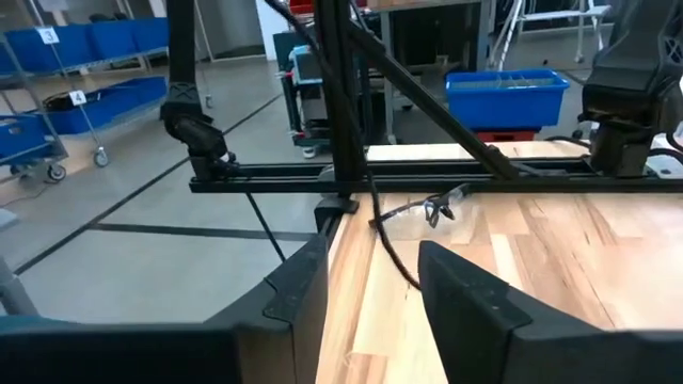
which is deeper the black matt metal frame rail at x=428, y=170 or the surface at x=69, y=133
surface at x=69, y=133
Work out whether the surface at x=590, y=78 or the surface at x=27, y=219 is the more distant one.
surface at x=27, y=219
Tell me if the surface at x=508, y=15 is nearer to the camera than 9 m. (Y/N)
Y
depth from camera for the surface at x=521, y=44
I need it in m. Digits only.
4.47
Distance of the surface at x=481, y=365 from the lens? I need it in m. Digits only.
0.07
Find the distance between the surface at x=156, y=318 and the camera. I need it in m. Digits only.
1.36
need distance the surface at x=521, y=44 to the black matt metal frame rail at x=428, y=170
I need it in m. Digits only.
4.90
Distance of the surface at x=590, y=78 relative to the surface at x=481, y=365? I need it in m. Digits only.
0.47
